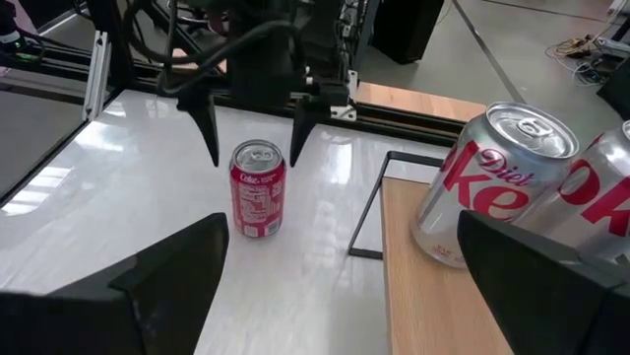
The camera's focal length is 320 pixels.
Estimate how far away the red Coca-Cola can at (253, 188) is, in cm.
36.3
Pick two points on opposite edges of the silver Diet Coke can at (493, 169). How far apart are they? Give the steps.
Physical size ~ 12.7 cm
Edges: (416, 240), (551, 117)
Size in pixels = sqrt((551 - 416)**2 + (240 - 117)**2) = 183 px
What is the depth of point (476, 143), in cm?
19.2
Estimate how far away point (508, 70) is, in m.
2.99
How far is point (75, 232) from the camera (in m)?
0.40
